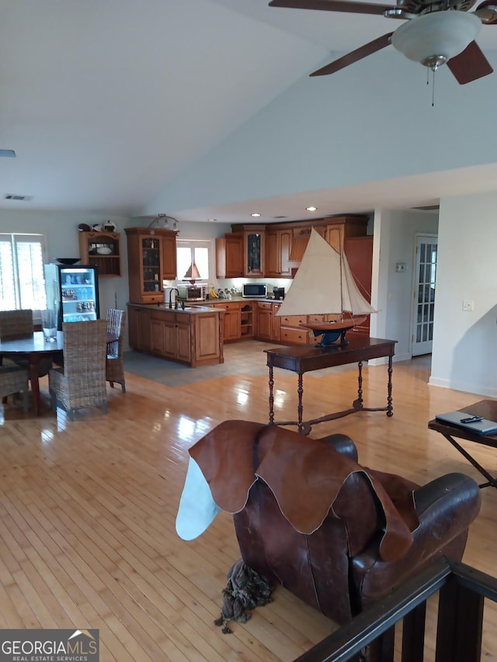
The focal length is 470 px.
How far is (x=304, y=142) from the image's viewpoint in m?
5.21

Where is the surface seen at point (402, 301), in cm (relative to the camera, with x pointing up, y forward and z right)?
(47, 752, 244)

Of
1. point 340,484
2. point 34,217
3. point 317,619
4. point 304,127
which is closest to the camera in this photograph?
point 340,484

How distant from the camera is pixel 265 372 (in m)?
7.02

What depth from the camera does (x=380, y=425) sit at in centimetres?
475

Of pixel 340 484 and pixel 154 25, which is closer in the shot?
pixel 340 484

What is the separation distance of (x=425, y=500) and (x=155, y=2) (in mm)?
4008

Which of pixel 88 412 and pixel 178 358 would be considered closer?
pixel 88 412

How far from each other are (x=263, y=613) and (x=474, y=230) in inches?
197

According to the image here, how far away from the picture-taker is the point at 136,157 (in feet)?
20.3

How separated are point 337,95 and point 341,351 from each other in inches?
102

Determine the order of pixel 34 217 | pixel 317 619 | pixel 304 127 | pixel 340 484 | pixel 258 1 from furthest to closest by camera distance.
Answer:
pixel 34 217 → pixel 304 127 → pixel 258 1 → pixel 317 619 → pixel 340 484

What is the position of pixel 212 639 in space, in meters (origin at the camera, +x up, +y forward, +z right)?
(-1.36, 2.09, -0.16)

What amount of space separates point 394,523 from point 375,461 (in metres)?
2.24

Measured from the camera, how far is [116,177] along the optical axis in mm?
6641

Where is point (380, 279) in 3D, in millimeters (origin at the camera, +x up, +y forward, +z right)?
(764, 7078, 1974)

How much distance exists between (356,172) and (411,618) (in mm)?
4349

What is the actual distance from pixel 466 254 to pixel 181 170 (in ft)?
13.3

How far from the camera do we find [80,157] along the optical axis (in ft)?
19.3

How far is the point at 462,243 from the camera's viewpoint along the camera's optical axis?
580 centimetres

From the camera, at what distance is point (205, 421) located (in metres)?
4.89

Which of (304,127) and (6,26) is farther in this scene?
(304,127)

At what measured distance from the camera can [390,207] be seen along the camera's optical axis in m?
6.81
